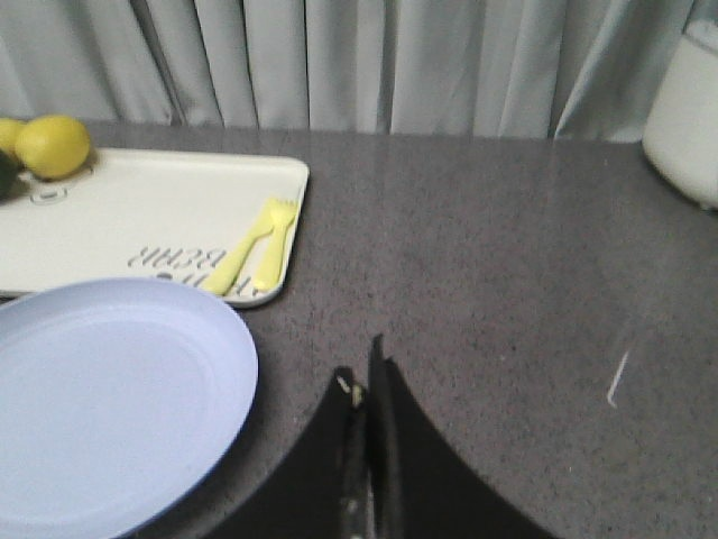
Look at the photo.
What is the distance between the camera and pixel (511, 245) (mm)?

552 mm.

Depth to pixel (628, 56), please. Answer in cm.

69.9 cm.

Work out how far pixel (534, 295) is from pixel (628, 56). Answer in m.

0.398 m.

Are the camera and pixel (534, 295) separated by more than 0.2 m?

Yes.

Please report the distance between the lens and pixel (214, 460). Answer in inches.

12.4 in.

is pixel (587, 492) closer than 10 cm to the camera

No.

